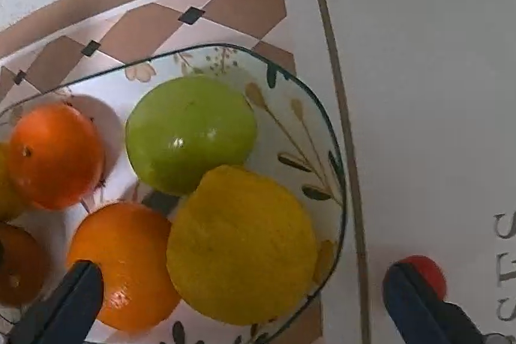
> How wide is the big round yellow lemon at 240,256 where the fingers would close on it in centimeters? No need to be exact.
6 centimeters
